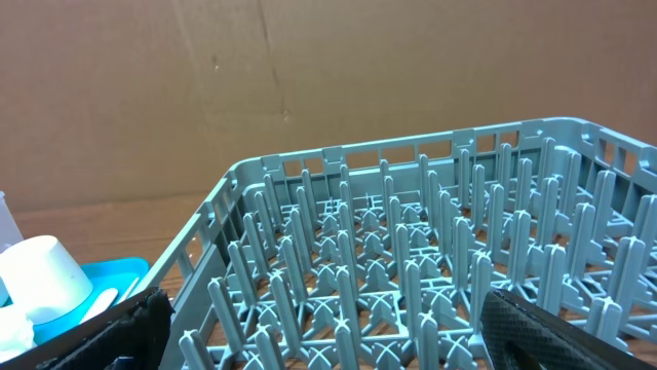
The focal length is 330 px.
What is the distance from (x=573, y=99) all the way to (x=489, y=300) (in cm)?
59.7

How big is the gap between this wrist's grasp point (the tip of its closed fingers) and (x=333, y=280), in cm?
27.7

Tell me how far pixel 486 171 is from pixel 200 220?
15.12 inches

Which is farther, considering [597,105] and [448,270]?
[597,105]

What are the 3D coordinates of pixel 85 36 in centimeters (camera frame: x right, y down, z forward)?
(-41.9, -25.7, 57.6)

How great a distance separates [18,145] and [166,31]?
42.9 centimetres

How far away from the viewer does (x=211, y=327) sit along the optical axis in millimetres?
337

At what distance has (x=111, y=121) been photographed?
64.1 cm

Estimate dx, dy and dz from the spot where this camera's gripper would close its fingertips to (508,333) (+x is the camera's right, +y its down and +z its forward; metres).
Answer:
(0.046, 0.002, -0.013)

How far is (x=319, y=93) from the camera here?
1.887 feet

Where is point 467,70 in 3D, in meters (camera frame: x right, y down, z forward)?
(0.230, -0.183, 0.535)

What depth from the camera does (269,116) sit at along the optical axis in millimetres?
601

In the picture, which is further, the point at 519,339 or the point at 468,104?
the point at 468,104

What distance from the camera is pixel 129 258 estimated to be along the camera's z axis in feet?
1.509

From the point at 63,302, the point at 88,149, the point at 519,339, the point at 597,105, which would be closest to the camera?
the point at 519,339

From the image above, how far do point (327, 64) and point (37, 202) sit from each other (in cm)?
72.3

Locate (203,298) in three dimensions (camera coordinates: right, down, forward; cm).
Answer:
(-12.4, 11.7, 33.7)

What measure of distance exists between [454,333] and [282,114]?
1.467ft

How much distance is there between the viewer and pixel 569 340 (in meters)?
0.064

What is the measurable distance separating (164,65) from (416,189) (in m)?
0.479

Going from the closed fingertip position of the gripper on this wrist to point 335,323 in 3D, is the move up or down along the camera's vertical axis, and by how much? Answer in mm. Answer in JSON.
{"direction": "down", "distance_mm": 94}

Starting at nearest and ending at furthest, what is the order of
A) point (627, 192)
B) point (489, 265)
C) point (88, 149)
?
point (489, 265), point (627, 192), point (88, 149)

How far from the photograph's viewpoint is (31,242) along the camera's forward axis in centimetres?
39.8

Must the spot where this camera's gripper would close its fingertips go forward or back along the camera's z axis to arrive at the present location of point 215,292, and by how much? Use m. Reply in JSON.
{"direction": "forward", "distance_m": 0.170}

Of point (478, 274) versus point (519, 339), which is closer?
point (519, 339)

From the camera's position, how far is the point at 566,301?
0.973ft

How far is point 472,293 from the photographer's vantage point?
27.2 centimetres
